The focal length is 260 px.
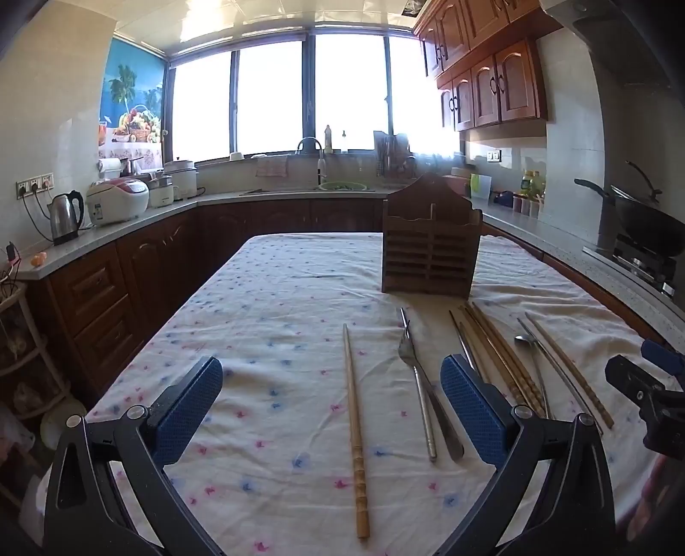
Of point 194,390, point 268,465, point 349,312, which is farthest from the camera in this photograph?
point 349,312

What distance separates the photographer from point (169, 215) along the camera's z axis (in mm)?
1163

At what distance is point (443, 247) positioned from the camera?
0.353 metres

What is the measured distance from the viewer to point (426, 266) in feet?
1.210

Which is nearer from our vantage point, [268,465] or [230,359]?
[268,465]

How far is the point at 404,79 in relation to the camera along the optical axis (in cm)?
169.1

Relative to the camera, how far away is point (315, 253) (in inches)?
22.64

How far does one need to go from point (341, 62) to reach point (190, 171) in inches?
59.84

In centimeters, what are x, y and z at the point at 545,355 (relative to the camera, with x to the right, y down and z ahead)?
(25.8, 9.0, 22.9)

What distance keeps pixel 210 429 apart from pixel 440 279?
350 millimetres

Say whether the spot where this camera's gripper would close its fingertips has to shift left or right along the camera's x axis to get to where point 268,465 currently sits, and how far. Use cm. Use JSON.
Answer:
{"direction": "left", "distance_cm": 4.3}

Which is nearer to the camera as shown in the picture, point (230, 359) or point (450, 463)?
point (450, 463)

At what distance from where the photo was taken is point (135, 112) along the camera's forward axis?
1.327 meters

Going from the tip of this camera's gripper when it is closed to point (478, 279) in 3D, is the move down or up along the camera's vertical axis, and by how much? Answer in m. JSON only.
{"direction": "up", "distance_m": 0.037}

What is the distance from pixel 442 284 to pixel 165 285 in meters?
1.267

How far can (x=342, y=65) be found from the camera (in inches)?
65.57

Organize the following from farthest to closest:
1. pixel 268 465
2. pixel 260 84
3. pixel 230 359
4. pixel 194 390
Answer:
pixel 260 84, pixel 230 359, pixel 268 465, pixel 194 390

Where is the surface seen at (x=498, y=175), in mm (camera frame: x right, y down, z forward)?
(1163, -728, 1451)

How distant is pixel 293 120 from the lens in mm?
1880

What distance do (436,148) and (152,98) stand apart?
2.494 m

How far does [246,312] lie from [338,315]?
4.81 inches

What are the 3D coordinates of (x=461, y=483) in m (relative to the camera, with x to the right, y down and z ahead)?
(0.090, 0.138, 0.123)

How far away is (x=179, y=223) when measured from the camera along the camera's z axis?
4.142 ft

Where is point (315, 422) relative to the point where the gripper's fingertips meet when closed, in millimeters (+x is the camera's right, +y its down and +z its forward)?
(-11, 76, 56)

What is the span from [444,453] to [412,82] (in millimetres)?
2457

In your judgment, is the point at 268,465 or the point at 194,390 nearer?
the point at 194,390

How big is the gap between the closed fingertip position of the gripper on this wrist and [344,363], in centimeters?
13.1
